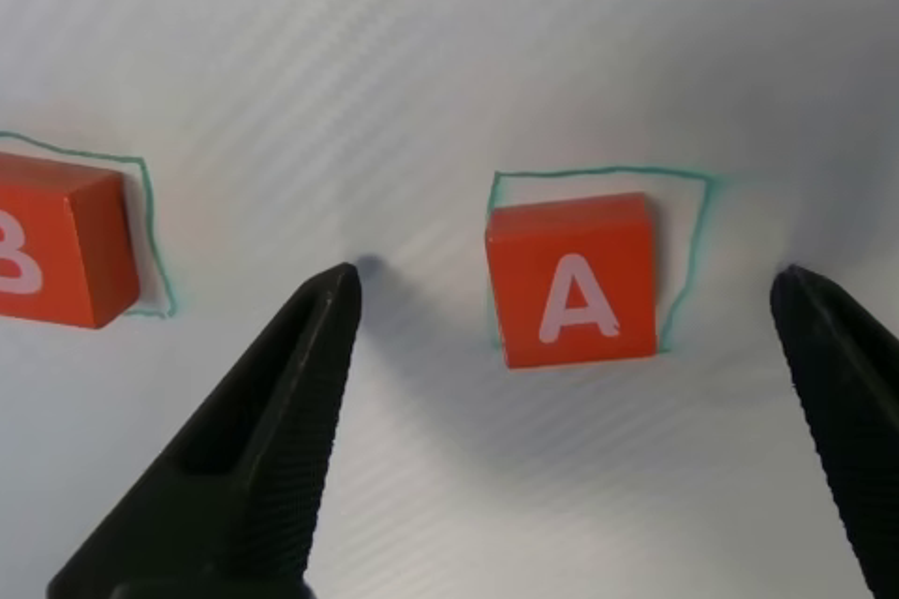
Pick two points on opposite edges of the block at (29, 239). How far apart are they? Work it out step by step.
Physical size ~ 3.2 cm
Edge pixels: (18, 317), (42, 160)
Size in the image = sqrt((42 - 18)**2 + (317 - 160)**2) = 159 px
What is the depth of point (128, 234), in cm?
12.4
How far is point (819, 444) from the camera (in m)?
0.106
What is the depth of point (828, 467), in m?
0.103
